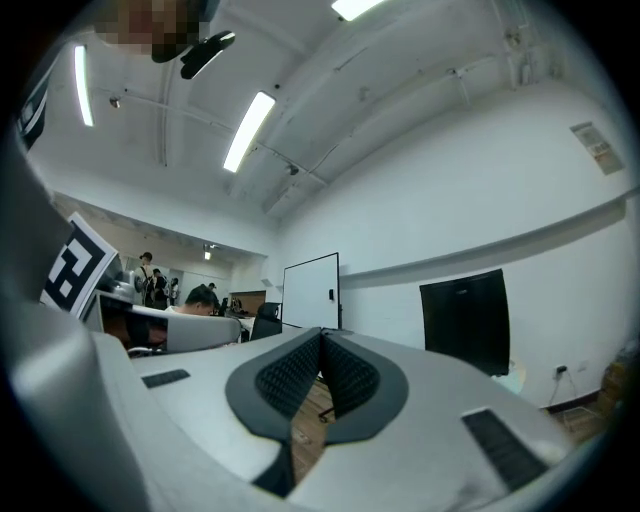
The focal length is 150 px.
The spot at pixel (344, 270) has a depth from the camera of 1.73 metres.
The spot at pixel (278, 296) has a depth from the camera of 2.85 metres.
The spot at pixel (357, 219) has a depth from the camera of 1.74 metres.
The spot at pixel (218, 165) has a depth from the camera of 2.27 metres.
